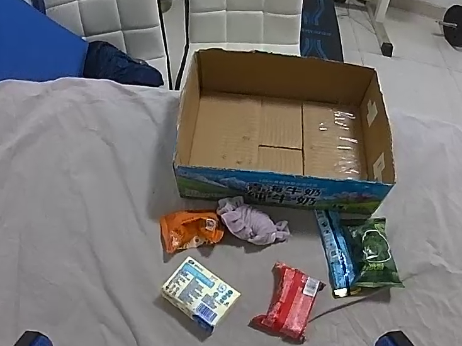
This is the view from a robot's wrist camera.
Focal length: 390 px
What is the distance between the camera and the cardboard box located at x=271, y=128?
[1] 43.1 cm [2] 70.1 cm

2

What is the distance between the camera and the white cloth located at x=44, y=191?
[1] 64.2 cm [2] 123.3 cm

1

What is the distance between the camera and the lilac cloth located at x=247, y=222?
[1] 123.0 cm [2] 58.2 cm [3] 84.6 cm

2

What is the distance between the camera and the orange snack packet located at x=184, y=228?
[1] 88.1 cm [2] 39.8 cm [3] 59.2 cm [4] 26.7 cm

3

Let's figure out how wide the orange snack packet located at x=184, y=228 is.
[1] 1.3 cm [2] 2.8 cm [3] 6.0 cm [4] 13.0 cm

3

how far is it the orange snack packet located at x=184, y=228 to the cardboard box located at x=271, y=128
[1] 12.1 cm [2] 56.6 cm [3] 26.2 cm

3

